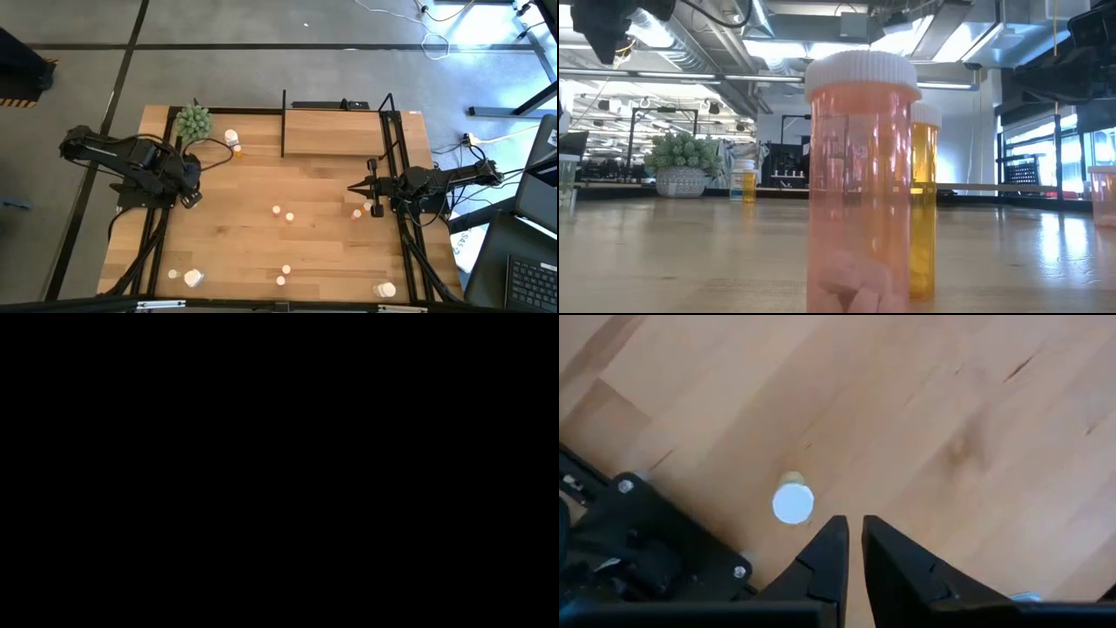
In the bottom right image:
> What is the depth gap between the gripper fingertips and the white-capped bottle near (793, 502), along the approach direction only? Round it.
10 cm
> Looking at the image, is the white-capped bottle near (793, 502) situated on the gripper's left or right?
Left
